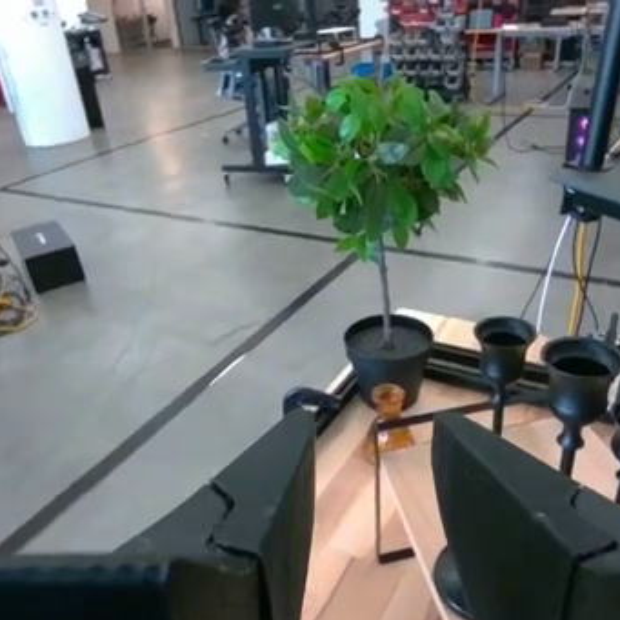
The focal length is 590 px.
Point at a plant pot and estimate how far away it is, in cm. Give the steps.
Position in the image: (391, 364)
Edge pixels: (350, 361), (426, 361)
Size in the image = 426 - 350 = 76 px
Physical size: about 10.1 cm
Depth = focal length * physical size / size in the image = 590 * 10.1 / 76 = 78.4 cm
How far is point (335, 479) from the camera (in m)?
0.699
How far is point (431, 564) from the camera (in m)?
0.437
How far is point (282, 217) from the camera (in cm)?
396.3
